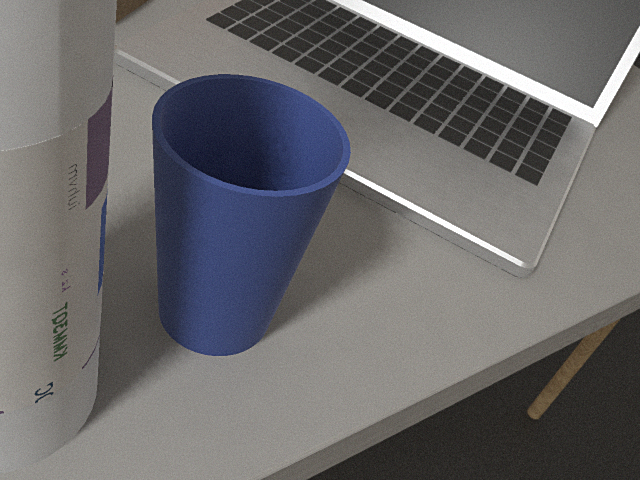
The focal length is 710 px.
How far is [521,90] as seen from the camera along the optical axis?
0.560 meters

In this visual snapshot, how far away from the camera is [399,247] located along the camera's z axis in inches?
16.08

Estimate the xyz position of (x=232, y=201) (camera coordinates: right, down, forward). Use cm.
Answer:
(-3.0, -1.3, 24.7)

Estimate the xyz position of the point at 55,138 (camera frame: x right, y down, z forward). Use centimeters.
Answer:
(-6.5, -2.5, 17.5)

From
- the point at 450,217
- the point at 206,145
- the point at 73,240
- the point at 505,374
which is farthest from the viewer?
the point at 450,217

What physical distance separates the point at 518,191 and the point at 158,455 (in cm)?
28.4

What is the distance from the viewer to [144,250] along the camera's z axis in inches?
14.16

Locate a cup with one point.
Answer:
[230,227]

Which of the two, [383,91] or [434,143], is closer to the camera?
[434,143]

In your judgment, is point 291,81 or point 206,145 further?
point 291,81

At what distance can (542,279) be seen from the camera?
1.373 feet

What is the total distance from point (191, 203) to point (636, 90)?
1.714 ft

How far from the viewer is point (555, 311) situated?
40.1 cm

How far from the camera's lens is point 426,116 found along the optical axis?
1.622ft

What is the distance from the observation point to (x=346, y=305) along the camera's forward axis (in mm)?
366

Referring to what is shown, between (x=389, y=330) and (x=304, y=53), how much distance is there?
24.5cm

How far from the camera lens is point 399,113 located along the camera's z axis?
1.603 feet

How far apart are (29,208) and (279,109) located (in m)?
0.140
